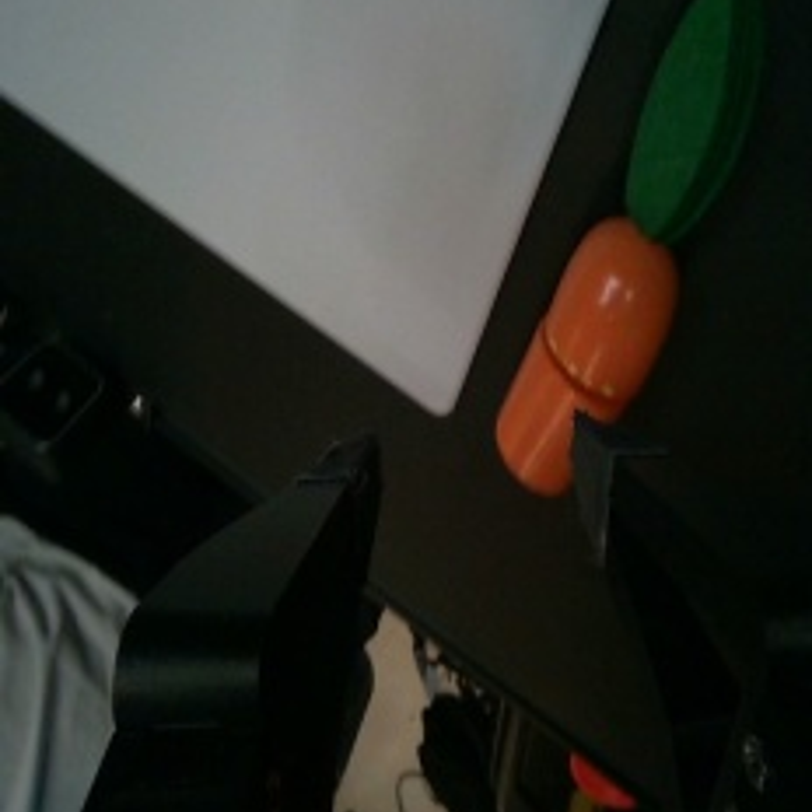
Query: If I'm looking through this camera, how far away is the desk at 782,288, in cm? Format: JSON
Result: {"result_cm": 16.4}
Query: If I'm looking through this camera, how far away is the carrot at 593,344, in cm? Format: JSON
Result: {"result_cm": 16.8}
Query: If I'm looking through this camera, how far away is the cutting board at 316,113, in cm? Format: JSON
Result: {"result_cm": 20.4}
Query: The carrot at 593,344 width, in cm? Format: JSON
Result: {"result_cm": 3.4}
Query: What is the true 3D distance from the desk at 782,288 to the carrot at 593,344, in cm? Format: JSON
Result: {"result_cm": 5.8}
